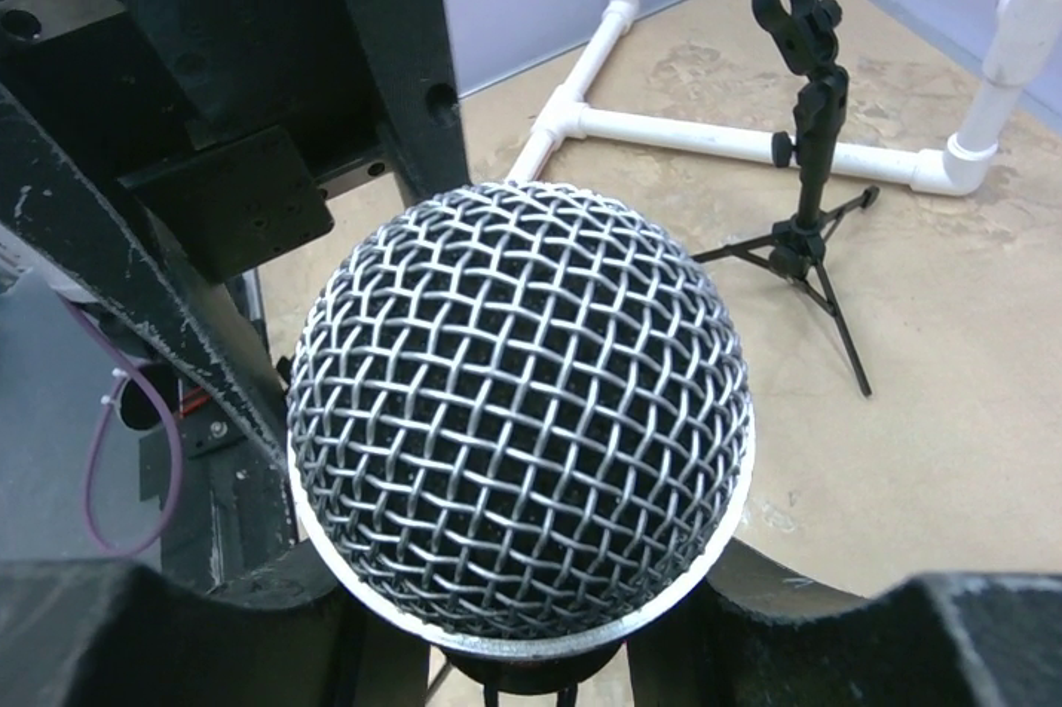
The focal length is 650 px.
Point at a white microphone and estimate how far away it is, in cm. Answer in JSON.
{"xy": [520, 418], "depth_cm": 6.6}
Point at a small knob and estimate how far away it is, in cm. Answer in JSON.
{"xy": [783, 146], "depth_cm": 40.1}
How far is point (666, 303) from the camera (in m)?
0.073
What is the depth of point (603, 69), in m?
0.710
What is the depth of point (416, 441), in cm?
6.7
